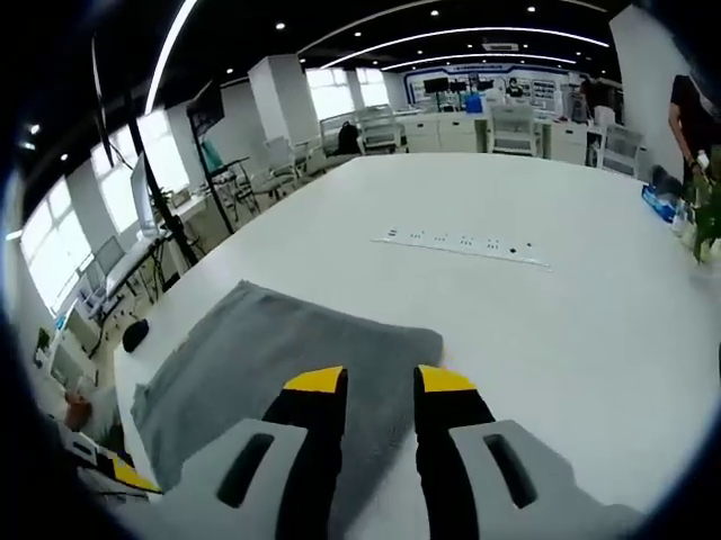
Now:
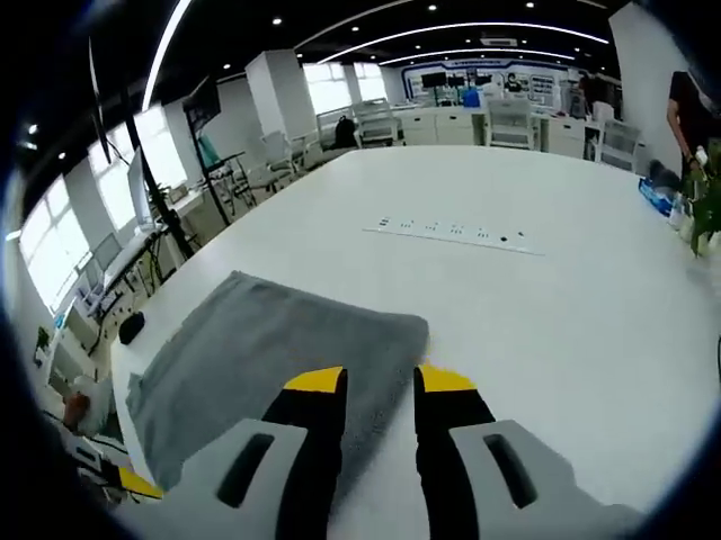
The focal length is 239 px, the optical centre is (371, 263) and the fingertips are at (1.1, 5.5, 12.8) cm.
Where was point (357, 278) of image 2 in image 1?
[367, 290]
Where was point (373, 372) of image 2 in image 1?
[388, 386]
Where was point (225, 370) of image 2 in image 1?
[233, 380]
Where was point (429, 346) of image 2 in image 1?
[443, 360]
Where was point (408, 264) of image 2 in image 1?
[418, 276]
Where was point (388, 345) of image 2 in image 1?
[401, 359]
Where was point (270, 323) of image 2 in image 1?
[281, 336]
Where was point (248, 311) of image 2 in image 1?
[256, 322]
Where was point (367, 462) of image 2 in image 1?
[384, 475]
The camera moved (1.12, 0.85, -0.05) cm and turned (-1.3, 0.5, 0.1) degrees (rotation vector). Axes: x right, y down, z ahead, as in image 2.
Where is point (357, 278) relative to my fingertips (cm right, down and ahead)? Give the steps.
Same point in image 1: (367, 290)
Lens distortion: small
Corrected for the turn = (367, 290) rotated by (1.3, -0.5, -0.1) degrees = (365, 285)
Shift in x = 365 - 357 = 8 px, too small to triangulate
Depth ~ 31.5 cm
Right of the camera = (x - centre x) * depth / focal length = (357 - 371) * 31.5 / 239 = -1.8 cm
Down from the camera = (y - centre y) * depth / focal length = (278 - 263) * 31.5 / 239 = 2.0 cm
Offset = (right, down, depth) - fingertips = (-1.8, 2.0, 31.5) - (1.1, 5.5, 12.8) = (-2.9, -3.5, 18.7) cm
Between the fingers? no
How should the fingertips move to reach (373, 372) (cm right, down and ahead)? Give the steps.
Same point in image 1: (388, 386)
Lens distortion: too large to triangulate
Depth ~ 19.9 cm
Right of the camera ~ 0.2 cm
Down from the camera ~ 9.9 cm
Offset = (right, down, depth) - fingertips = (0.2, 9.9, 19.9) - (1.1, 5.5, 12.8) = (-0.9, 4.4, 7.1) cm
Between the fingers? no
